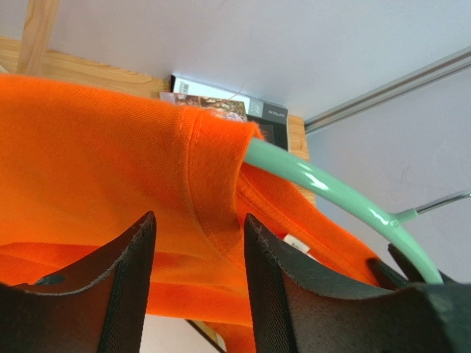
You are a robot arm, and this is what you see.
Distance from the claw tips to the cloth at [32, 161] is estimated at 3.6 in.
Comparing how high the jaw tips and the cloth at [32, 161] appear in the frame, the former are lower.
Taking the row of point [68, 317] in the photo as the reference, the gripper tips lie above it.
